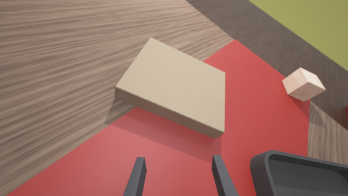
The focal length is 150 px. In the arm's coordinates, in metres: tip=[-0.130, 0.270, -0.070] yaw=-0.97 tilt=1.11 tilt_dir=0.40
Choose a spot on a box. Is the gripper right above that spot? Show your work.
Box: at (175, 88)
Spot straight below the gripper: (169, 168)
Error right in the image ~ 0.001 m
Error up in the image ~ 0.083 m
Image right, in the arm's axes = (cos(yaw), sin(yaw)) = (cos(-0.97), sin(-0.97)) = (0.565, -0.825)
Image up, in the arm's axes = (-sin(yaw), cos(yaw)) = (0.825, 0.565)
Move = error right * image right + error up * image up = 0.001 * (0.565, -0.825) + 0.083 * (0.825, 0.565) = (0.069, 0.046) m
New position = tip + move = (-0.130, 0.270) + (0.069, 0.046) = (-0.061, 0.316) m
Length of the move = sqrt(0.069**2 + 0.046**2) = 0.083 m
Lined up (within 0.02 m)? 0.083 >= 0.02, so no
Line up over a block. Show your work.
Block: at (302, 85)
Spot straight below the gripper: (169, 168)
Error right in the image ~ 0.253 m
Error up in the image ~ 0.148 m
Image right, in the arm's axes = (cos(yaw), sin(yaw)) = (cos(-0.97), sin(-0.97)) = (0.565, -0.825)
Image up, in the arm's axes = (-sin(yaw), cos(yaw)) = (0.825, 0.565)
Move = error right * image right + error up * image up = 0.253 * (0.565, -0.825) + 0.148 * (0.825, 0.565) = (0.265, -0.125) m
New position = tip + move = (-0.130, 0.270) + (0.265, -0.125) = (0.135, 0.145) m
Length of the move = sqrt(0.265**2 + (-0.125)**2) = 0.293 m
Lined up before moving (within 0.02 m)? 0.293 >= 0.02, so no
